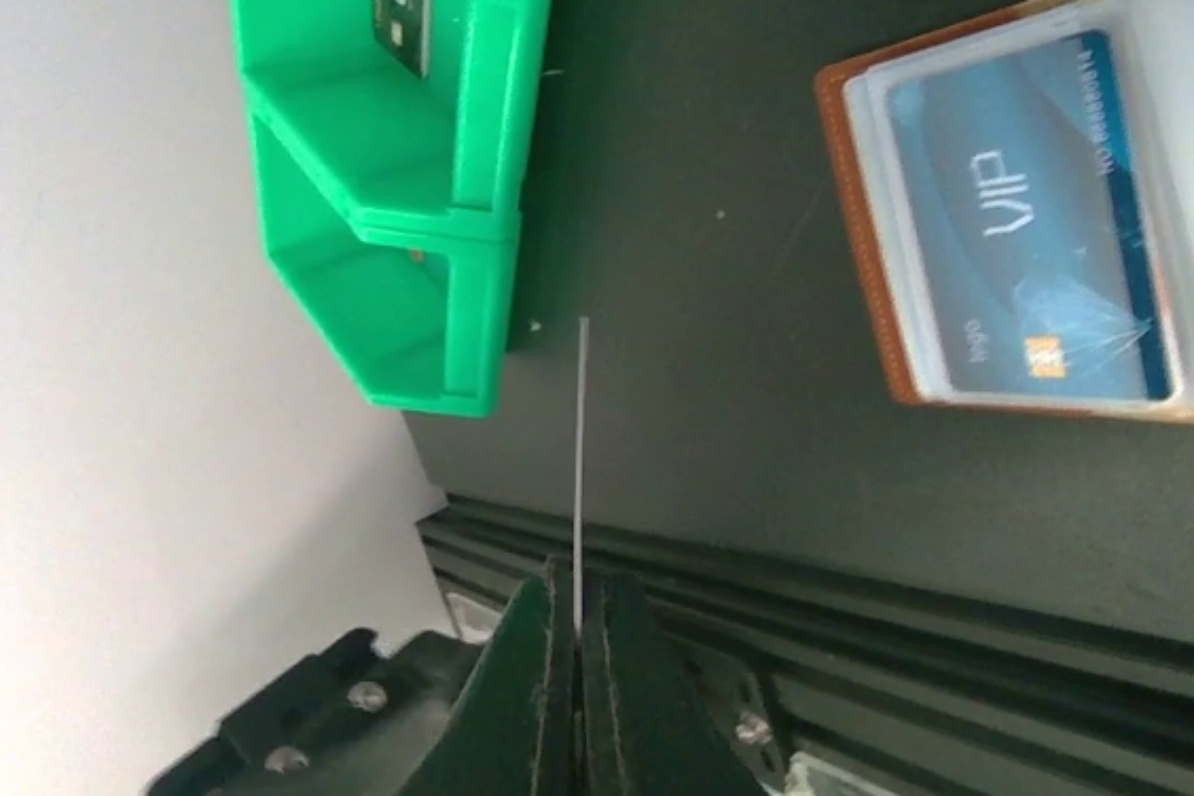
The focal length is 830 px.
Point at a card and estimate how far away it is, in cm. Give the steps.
Pixel: (1015, 140)
Edge pixels: (994, 57), (1073, 397)
Size in the image = √((1073 - 994)² + (397 - 57)²) = 349 px
Actual size ≈ 8.5 cm
Depth = focal length · actual size / size in the image = 830 · 8.5 / 349 = 20.2 cm
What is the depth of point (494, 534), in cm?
59.1
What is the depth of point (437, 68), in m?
0.42
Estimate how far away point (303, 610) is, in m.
0.67
